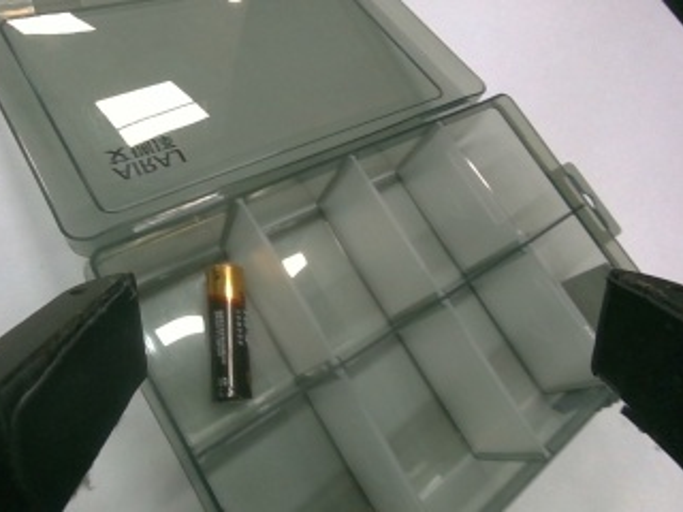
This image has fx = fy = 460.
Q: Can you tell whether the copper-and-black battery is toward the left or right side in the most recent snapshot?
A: Left.
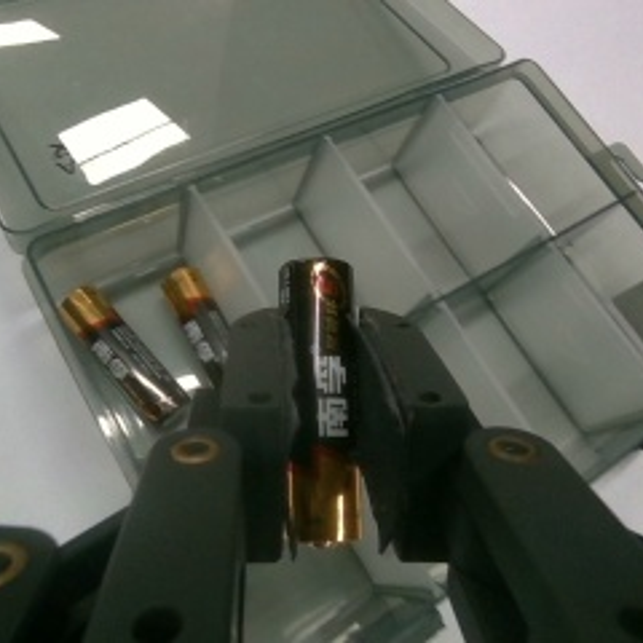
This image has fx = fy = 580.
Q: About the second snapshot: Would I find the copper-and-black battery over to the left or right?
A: Left.
